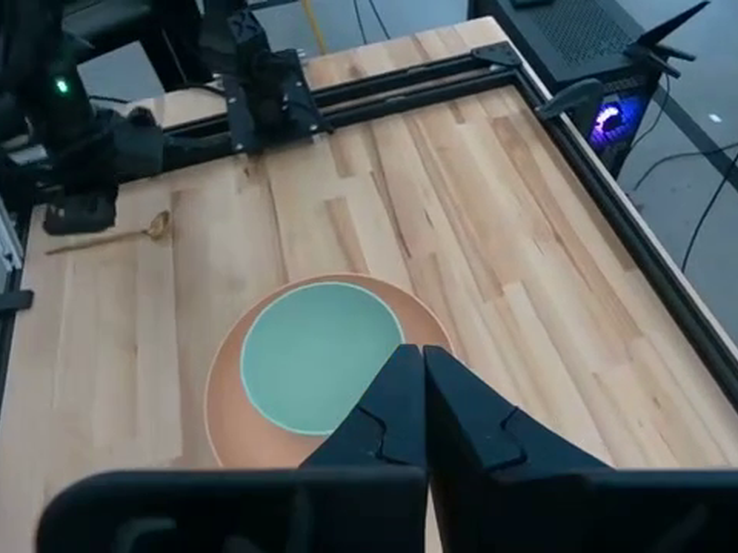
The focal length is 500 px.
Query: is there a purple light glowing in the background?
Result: yes, there's a purple glow on the black machine off to the right.
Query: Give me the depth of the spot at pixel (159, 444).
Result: Looks like 19.8 in.
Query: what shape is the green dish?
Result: round
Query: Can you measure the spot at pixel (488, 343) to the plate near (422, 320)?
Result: My estimate is 2.9 in.
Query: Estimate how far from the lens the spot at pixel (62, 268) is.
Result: 25.4 in, roughly.
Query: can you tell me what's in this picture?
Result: a black gripper points at some stacked dishes on a wooden table, with a gold spoon, black rails and other robot equipment around it.
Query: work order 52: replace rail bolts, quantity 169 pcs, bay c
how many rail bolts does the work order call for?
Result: it calls for 169 pcs.
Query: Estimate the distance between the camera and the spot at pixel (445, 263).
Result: I'd estimate 23.1 in.
